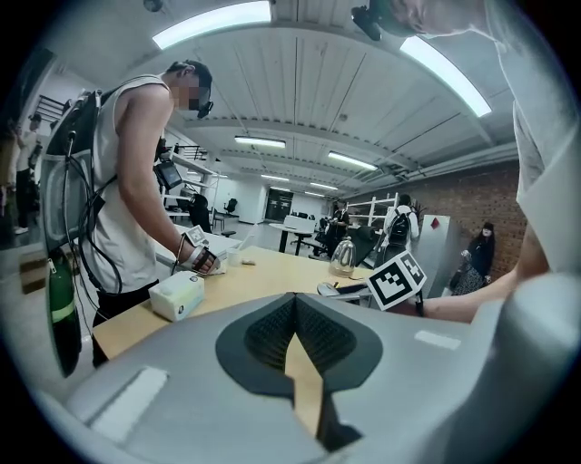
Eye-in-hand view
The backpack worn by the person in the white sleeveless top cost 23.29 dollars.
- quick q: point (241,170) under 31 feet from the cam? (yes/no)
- Yes.
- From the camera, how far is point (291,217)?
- ~9.1 feet.
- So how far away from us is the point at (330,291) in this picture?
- ~1.0 feet.
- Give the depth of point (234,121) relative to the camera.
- ~7.7 feet.
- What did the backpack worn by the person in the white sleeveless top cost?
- 23.29 dollars
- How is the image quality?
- The image is somewhat soft, with strong fisheye distortion and dark corners.
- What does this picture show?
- A wide fisheye view of a large indoor workspace, with a person in a white sleeveless top and a backpack working at a wooden table, another person close by on the right, and more people in the background.
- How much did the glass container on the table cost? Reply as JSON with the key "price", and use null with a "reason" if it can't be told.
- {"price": null, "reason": "The photo does not show what it cost."}
